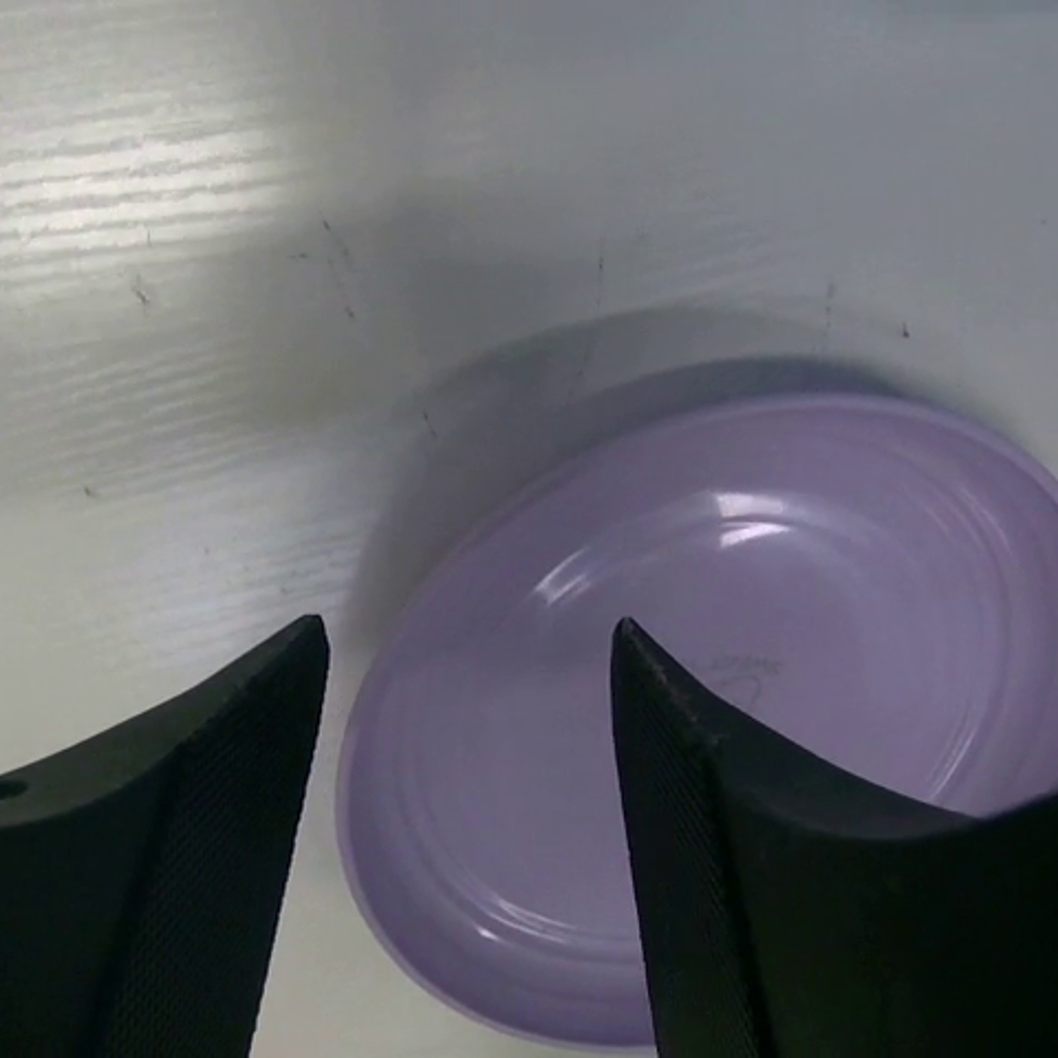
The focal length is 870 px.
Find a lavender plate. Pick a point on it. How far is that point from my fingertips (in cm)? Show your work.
Where the fingertips would meet: at (462, 634), depth: about 14.9 cm
Lavender plate: at (862, 567), depth: about 22.0 cm
Ahead = object depth - fingertip depth = 22.0 - 14.9 = 7.1 cm
Right of the fingertips: about 9.9 cm
Down from the fingertips: about -0.9 cm
Total distance = sqrt(ahead^2 + right^2 + down^2) = sqrt(7.1^2 + 9.9^2 + (-0.9)^2) = 12.2 cm
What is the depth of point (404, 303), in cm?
17.8
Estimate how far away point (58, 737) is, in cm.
20.7
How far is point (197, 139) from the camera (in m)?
0.159
